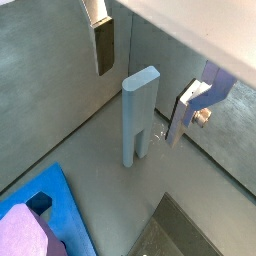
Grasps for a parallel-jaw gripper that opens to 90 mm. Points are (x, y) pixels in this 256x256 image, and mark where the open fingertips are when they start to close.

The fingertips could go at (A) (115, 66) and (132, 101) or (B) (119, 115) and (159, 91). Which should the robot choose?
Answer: B

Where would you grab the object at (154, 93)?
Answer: [[112, 113], [161, 87]]

